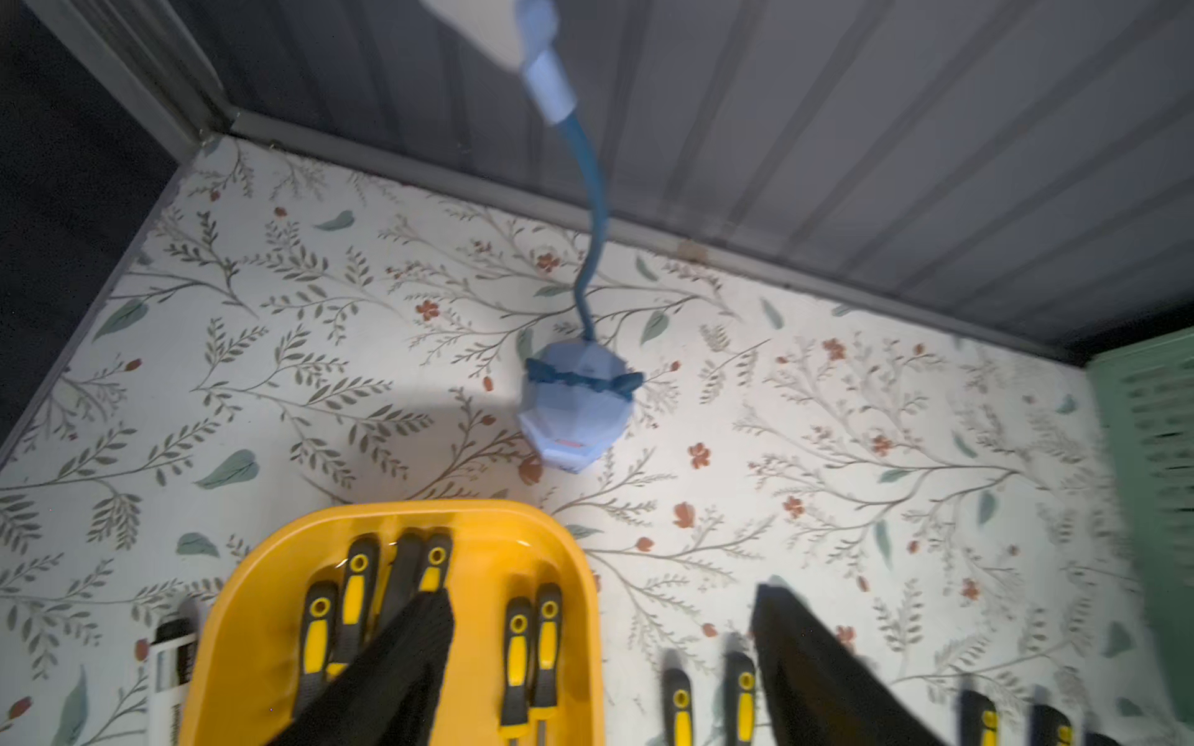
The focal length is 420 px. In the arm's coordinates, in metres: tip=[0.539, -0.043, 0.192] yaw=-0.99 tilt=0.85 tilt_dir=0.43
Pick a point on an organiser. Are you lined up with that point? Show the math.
Organiser: pixel (516, 550)
Where the gripper would land if lowered vertically: (550, 570)
Offset right in the image ≈ -0.021 m
Offset up in the image ≈ 0.010 m
Image right, in the arm's axes = (cos(yaw), sin(yaw)) = (cos(-0.99), sin(-0.99)) = (0.549, -0.836)
Image up, in the arm's axes = (-sin(yaw), cos(yaw)) = (0.836, 0.549)
Move = offset right * image right + offset up * image up = -0.021 * (0.549, -0.836) + 0.010 * (0.836, 0.549) = (-0.003, 0.023) m
New position = tip + move = (0.539, -0.043) + (-0.003, 0.023) = (0.536, -0.020) m
Distance to move = sqrt((-0.003)^2 + 0.023^2) = 0.023 m
Lined up (within 0.02 m)? 0.023 >= 0.02, so no
